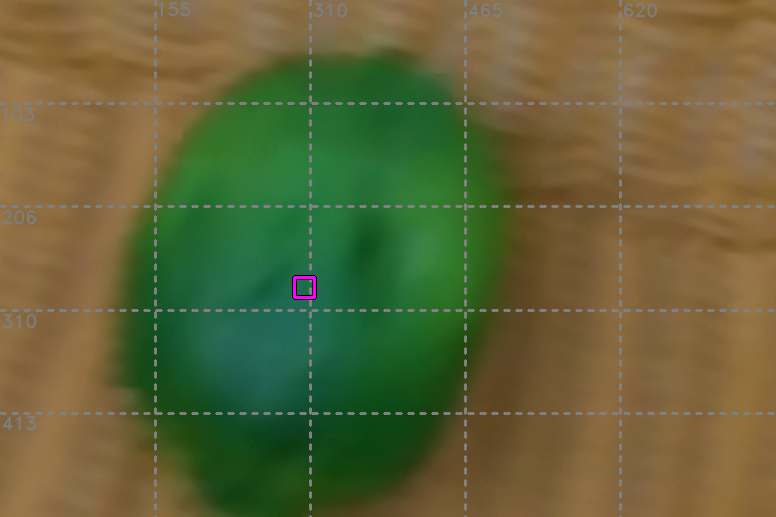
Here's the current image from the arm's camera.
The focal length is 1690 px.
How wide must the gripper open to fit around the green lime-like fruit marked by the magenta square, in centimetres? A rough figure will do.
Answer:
6
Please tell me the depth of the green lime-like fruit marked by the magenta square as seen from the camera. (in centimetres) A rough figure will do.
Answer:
26
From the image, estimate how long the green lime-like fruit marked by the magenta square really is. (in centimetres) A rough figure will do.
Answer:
8
